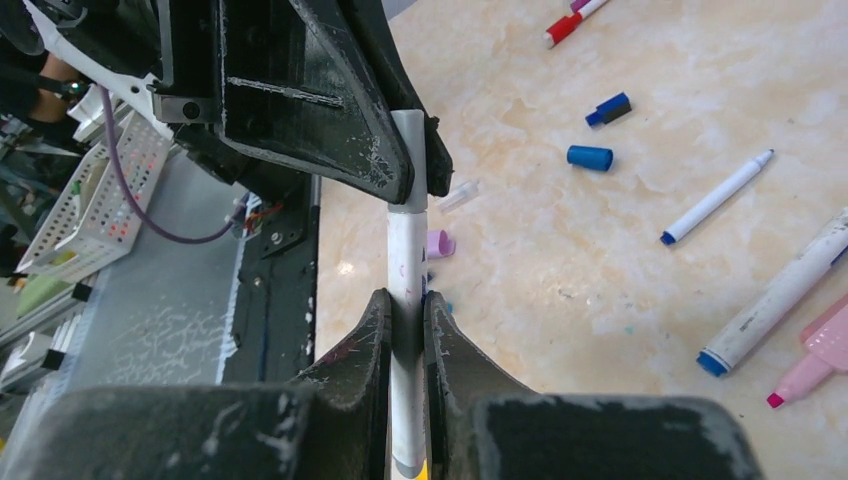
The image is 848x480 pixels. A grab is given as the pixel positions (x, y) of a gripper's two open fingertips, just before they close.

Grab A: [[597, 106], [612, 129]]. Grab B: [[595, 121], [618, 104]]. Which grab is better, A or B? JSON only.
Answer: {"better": "A", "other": "too_narrow"}

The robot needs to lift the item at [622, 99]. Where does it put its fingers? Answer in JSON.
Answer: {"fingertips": [[567, 137], [651, 89]]}

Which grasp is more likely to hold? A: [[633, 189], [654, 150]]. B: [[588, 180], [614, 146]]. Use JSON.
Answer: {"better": "B", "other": "misses"}

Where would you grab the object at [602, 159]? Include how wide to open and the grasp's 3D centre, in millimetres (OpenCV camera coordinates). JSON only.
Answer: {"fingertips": [[581, 180], [599, 144]], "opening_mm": 34, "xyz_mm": [128, -62, 331]}

